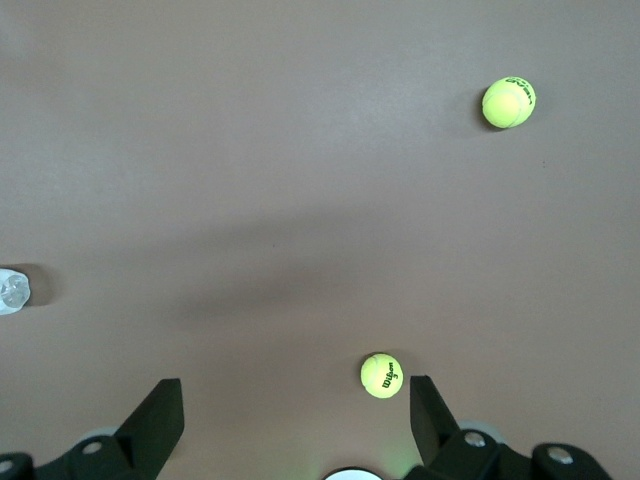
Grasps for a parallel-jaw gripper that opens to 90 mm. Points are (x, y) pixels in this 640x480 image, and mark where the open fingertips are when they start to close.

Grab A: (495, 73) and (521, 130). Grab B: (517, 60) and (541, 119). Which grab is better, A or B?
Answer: A

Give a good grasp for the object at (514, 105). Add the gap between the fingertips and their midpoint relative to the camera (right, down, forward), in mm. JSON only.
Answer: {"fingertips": [[499, 72], [512, 134]], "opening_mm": 87, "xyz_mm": [256, -192, 537]}

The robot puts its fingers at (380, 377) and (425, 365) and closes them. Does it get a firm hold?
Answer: No

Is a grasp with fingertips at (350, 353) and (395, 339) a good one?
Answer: No

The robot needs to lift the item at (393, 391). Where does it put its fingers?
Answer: [[355, 377], [407, 369]]

